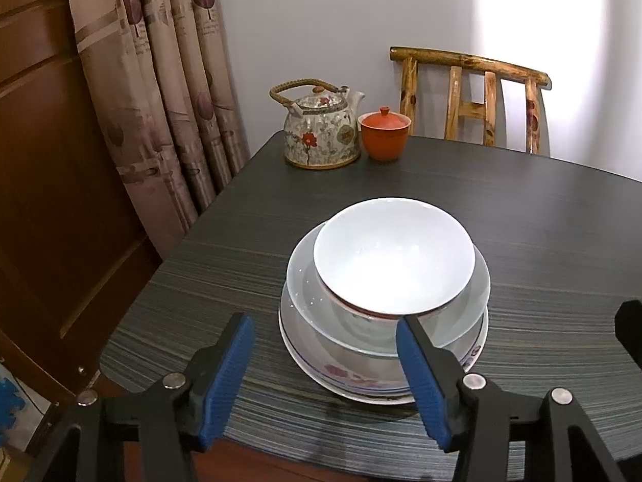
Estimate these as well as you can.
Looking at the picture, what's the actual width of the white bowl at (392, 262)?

11.2 centimetres

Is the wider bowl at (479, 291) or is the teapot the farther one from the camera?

the teapot

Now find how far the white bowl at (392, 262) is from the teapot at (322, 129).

31.2 centimetres

